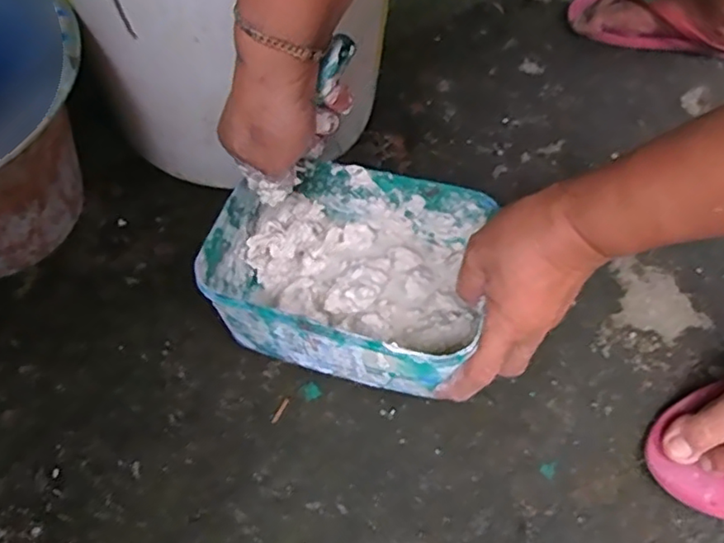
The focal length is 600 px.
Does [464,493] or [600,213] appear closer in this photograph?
[600,213]

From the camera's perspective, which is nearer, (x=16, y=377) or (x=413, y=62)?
(x=16, y=377)

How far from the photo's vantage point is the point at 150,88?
47.9 centimetres

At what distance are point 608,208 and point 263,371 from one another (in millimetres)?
270

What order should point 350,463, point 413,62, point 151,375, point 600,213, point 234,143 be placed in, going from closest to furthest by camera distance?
point 600,213 → point 234,143 → point 350,463 → point 151,375 → point 413,62

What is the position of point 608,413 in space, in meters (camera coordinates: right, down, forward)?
(0.177, 0.102, 0.434)

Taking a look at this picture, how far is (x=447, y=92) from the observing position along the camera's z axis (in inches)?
25.84

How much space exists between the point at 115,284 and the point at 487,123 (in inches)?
15.61

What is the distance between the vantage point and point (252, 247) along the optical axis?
0.46 metres

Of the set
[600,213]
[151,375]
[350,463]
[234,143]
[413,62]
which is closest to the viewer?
[600,213]

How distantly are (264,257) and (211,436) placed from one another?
13.9 centimetres

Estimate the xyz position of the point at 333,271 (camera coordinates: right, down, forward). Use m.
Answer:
(-0.023, 0.000, 0.483)

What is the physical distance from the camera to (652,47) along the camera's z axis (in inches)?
27.14

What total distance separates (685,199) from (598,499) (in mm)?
214

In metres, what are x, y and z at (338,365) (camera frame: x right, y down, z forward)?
(-0.016, 0.065, 0.417)

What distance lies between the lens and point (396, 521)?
0.39 meters

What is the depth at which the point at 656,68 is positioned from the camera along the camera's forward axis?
0.67 m

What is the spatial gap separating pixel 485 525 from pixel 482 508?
10 mm

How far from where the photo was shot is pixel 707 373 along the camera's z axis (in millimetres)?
458

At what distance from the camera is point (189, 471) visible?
0.41m

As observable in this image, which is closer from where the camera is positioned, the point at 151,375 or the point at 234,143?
the point at 234,143

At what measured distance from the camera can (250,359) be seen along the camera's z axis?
18.28 inches

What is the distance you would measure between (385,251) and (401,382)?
0.388ft
